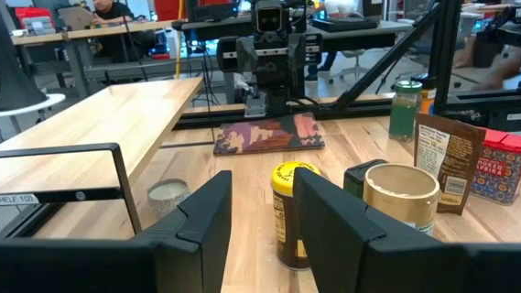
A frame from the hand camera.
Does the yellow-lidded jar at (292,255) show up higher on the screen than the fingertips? No.
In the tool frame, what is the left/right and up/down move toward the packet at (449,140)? Shift 23.2 centimetres right and 7.1 centimetres down.
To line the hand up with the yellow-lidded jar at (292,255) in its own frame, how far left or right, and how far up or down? It's 4.6 centimetres right and 17.5 centimetres down.
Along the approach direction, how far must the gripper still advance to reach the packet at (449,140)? 22.1 centimetres along the approach axis.
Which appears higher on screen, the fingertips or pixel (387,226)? In the image, the fingertips appear higher than pixel (387,226).
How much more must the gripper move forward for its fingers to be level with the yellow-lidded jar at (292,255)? That'd be 15.3 centimetres.
